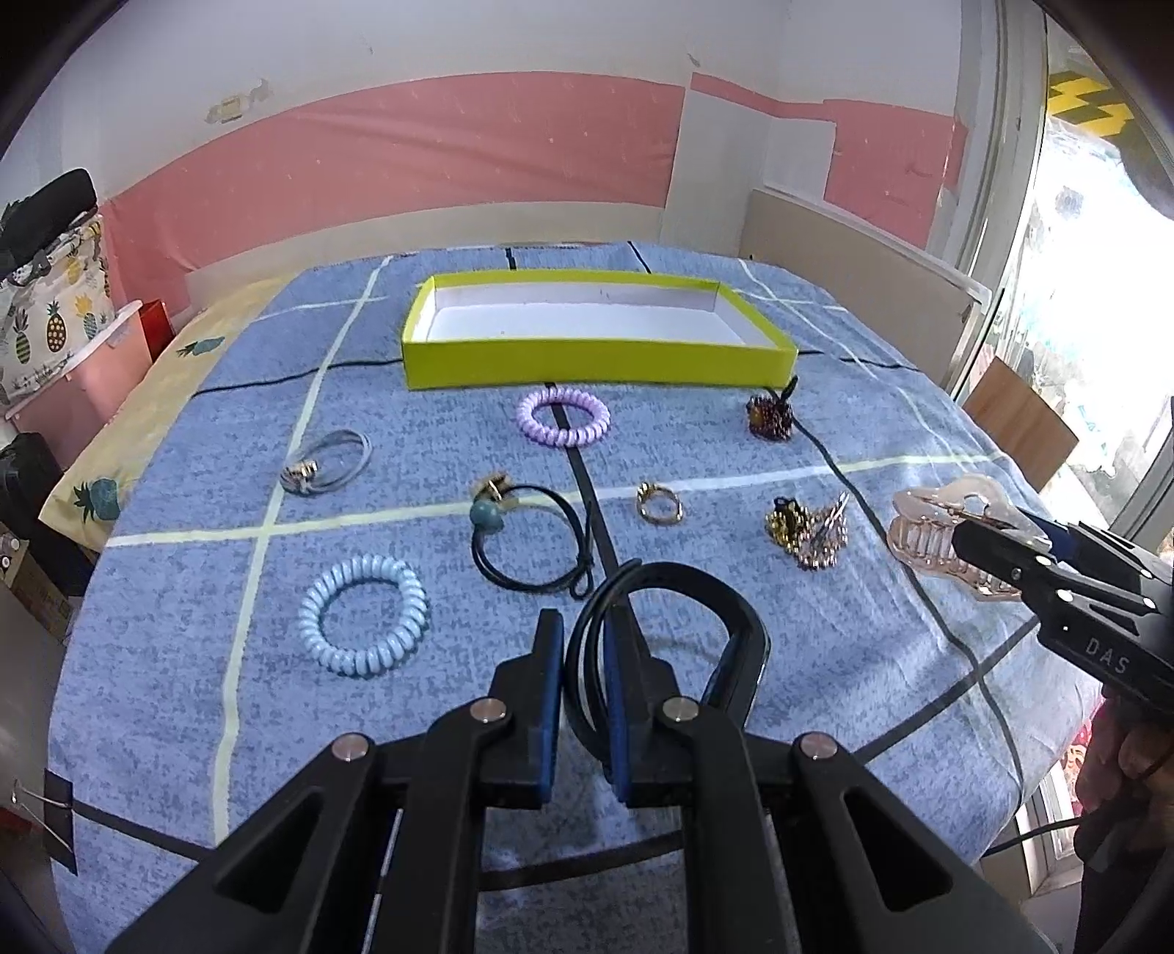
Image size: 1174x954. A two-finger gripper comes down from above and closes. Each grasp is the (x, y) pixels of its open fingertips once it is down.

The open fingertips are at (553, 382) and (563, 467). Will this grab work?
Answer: No

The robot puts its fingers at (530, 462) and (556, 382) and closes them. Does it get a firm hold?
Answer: No

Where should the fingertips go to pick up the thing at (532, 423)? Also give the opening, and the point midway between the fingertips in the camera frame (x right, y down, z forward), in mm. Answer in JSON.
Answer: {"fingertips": [[499, 415], [625, 424]], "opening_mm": 72, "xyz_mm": [-11, -48, 254]}

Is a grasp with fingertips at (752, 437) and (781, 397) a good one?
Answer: No

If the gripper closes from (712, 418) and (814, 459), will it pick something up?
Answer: No

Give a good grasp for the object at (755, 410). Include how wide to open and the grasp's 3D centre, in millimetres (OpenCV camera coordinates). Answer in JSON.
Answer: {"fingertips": [[730, 400], [804, 440]], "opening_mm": 56, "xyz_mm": [121, -55, 272]}

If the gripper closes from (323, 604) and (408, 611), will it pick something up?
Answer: No

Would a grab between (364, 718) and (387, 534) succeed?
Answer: Yes

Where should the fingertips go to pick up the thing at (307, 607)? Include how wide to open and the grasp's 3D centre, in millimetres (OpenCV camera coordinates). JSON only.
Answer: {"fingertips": [[316, 552], [430, 691]], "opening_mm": 86, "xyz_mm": [-85, 43, 158]}

